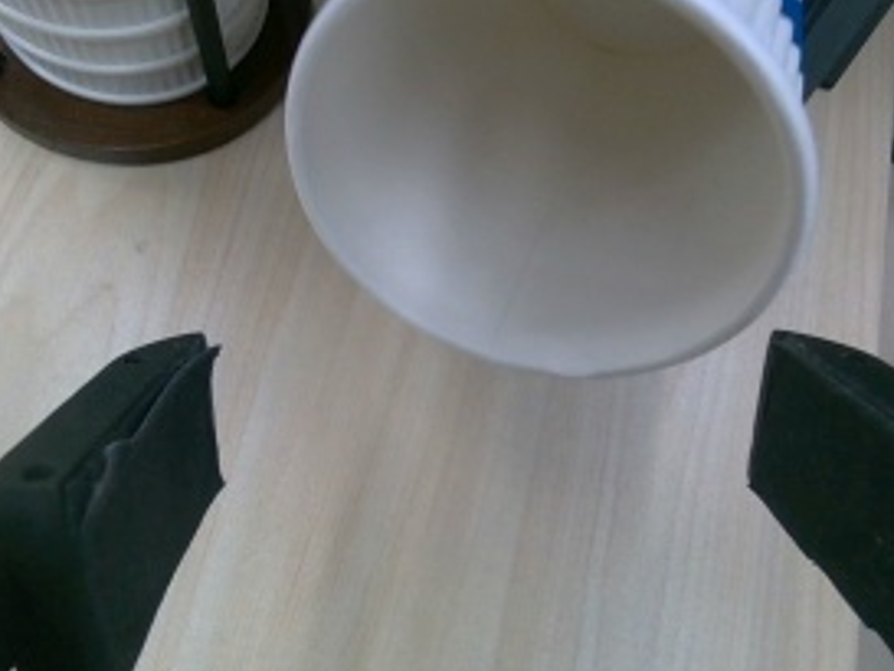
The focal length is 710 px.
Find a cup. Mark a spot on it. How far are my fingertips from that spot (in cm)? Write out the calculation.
Where the fingertips would meet: at (477, 374), depth ≈ 11.4 cm
Cup: at (551, 145), depth ≈ 13.2 cm
Ahead = object depth - fingertip depth = 13.2 - 11.4 = 1.8 cm
Right of the fingertips ≈ 1.5 cm
Down from the fingertips ≈ -4.1 cm
Straight-line distance = √(ahead² + right² + down²) = √(1.8² + 1.5² + (-4.1)²) = 4.7 cm
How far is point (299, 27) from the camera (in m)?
0.218
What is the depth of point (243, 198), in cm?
21.2
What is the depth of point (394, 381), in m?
0.205
